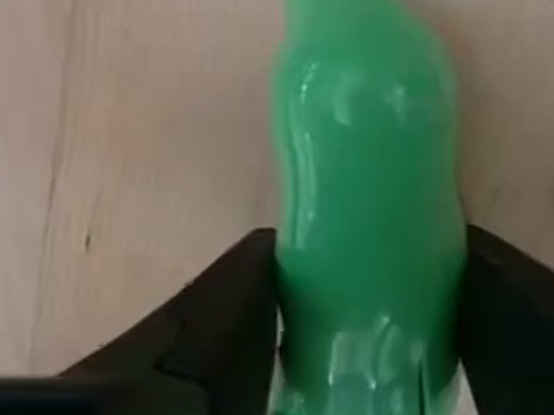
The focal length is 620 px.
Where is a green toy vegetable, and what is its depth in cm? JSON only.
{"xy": [372, 252], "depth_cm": 8.5}
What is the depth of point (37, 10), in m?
0.115
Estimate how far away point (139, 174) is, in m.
0.116
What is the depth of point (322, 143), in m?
0.084
